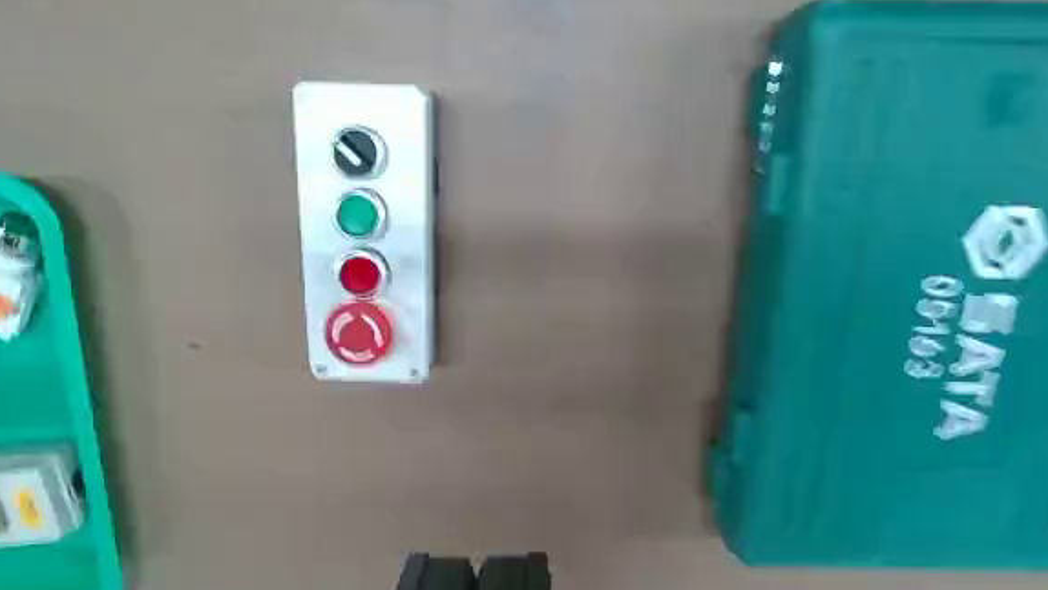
Prompt: Which has the narrower real-world width, the red emergency stop button at x=360, y=335 or the green button at x=360, y=210?
Response: green button

Prompt: If you start at the red emergency stop button at x=360, y=335 and move toward the green button at x=360, y=210 in the picture, do you go down or up?
Response: up

